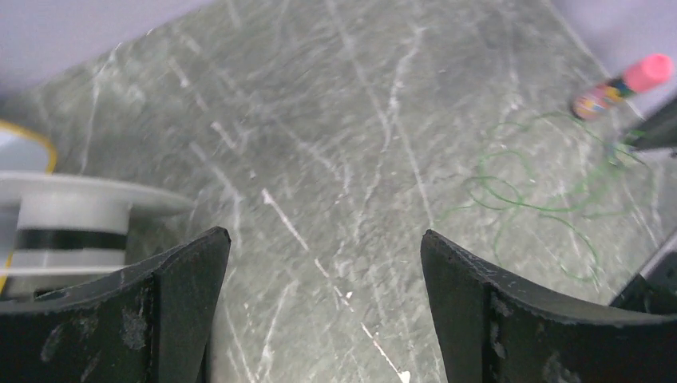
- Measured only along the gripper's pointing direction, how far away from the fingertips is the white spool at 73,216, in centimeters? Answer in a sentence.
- Along the tool axis, the white spool at 73,216 sits beyond the tool tip by 8.2 centimeters.
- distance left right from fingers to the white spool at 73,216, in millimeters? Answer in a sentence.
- The side offset from the fingertips to the white spool at 73,216 works out to 215 millimeters to the left.
